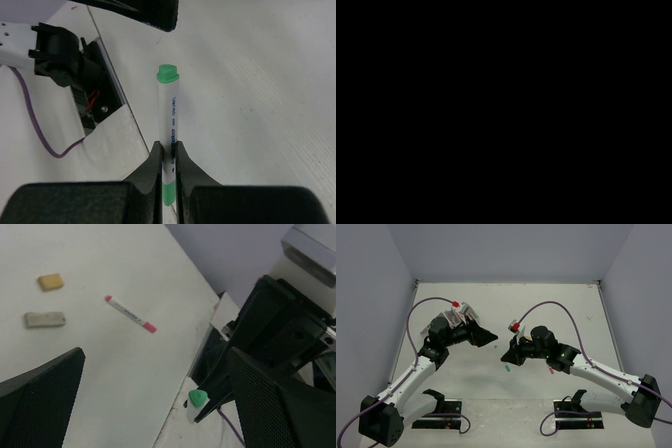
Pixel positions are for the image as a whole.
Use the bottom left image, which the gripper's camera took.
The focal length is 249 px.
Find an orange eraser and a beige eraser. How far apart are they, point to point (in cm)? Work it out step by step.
Orange eraser: pixel (51, 281), depth ≈ 38.6 cm
Beige eraser: pixel (44, 320), depth ≈ 35.8 cm
Offset in the image plane ≈ 6.0 cm
Depth offset = 38.6 - 35.8 = 2.8 cm
Straight-line distance = sqrt(offset in the image plane^2 + depth offset^2) = sqrt(6.0^2 + 2.8^2) = 6.6 cm
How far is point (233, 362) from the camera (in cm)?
13.2
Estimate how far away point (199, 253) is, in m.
0.787
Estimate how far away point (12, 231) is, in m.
0.388
